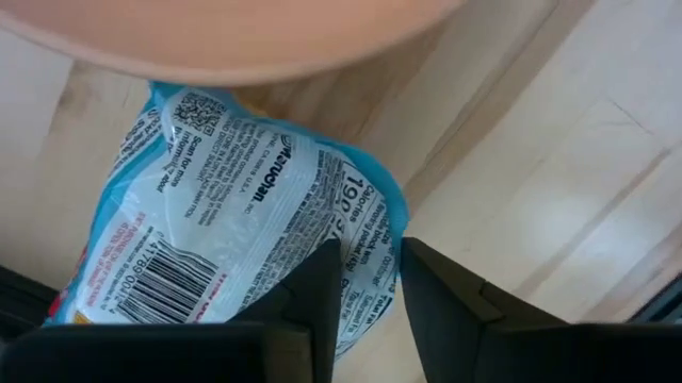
Between the surface at (492, 113) and the surface at (600, 263), the one lying at greater depth is the surface at (600, 263).
In camera coordinates, the surface at (206, 92) has a depth of 99 mm.
The distance between the lens and the surface at (346, 363) is 183 mm.
Measured from the camera, the surface at (605, 171) is 153 mm away.
The image puts the surface at (185, 236) at a depth of 106 mm.
The estimated depth of the surface at (215, 185) from the camera is 102 mm.
